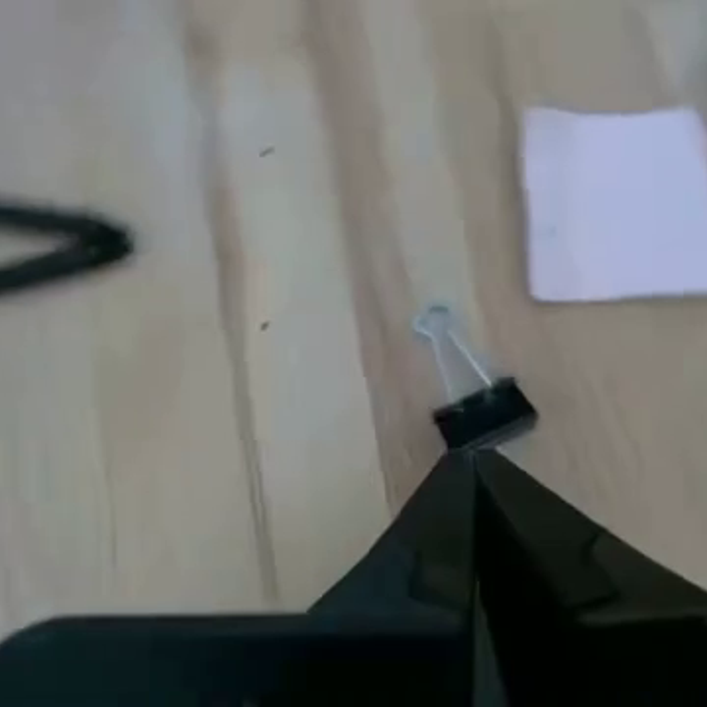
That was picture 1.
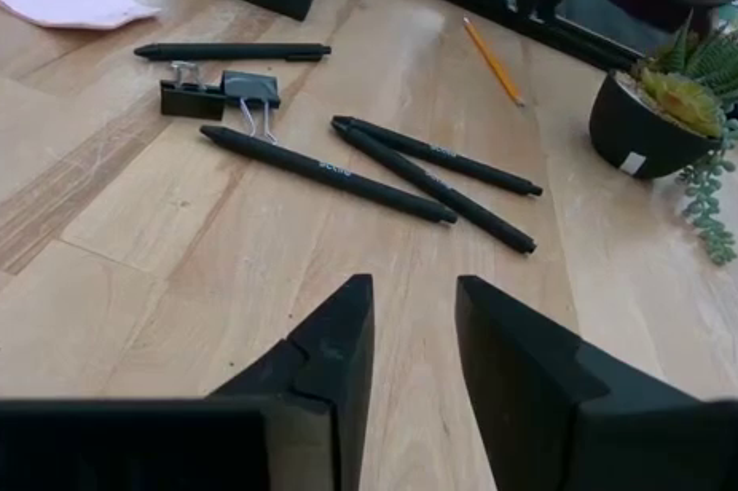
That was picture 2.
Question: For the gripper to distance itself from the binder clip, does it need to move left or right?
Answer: Right

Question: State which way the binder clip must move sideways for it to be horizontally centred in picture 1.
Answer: Left

